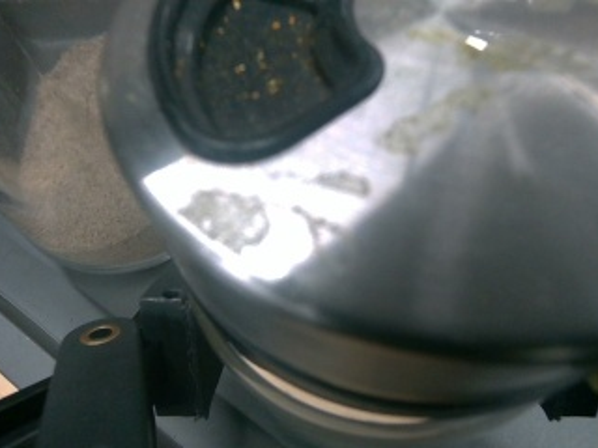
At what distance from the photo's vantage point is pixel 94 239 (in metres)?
0.117

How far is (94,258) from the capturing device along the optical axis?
0.118m

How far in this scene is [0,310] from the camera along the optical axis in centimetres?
12.9

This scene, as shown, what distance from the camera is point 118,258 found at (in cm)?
11.8

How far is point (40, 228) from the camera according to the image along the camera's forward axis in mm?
122

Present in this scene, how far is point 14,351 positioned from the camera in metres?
0.120

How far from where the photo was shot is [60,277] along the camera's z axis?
140 mm

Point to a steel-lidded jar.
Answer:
[455,232]
